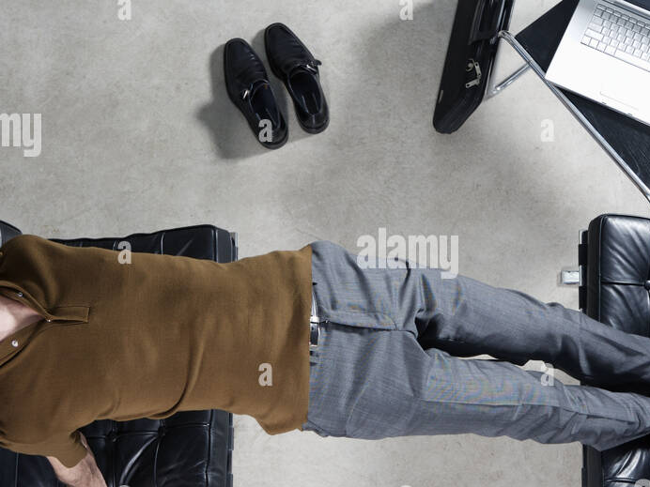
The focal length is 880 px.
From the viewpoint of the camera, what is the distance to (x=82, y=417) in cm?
176

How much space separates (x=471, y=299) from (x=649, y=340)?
48 centimetres

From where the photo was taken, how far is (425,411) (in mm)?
1899

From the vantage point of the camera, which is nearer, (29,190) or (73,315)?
(73,315)

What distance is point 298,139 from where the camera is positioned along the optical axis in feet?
9.57

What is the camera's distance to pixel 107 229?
289 cm

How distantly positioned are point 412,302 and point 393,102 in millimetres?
1170

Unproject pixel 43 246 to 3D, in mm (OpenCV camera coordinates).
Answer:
(-536, 8, 1751)

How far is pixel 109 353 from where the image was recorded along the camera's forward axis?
1.72 metres

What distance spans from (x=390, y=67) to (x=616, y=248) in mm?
1127

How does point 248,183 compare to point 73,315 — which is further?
point 248,183

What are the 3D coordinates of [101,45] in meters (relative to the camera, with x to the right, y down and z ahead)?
(-0.74, -0.66, 3.07)

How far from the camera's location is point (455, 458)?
2569 mm

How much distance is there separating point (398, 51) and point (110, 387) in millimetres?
1703

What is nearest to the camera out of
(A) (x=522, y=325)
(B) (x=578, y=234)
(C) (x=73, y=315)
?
(C) (x=73, y=315)

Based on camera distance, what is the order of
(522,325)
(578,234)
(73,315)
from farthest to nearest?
(578,234)
(522,325)
(73,315)

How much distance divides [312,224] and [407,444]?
29.6 inches

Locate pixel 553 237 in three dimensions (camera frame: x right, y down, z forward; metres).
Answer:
(0.73, -0.02, 2.75)

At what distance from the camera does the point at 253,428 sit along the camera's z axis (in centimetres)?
263

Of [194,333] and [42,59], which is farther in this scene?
[42,59]

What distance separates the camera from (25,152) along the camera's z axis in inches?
117

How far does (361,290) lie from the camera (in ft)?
6.17

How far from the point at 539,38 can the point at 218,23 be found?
1.18 meters
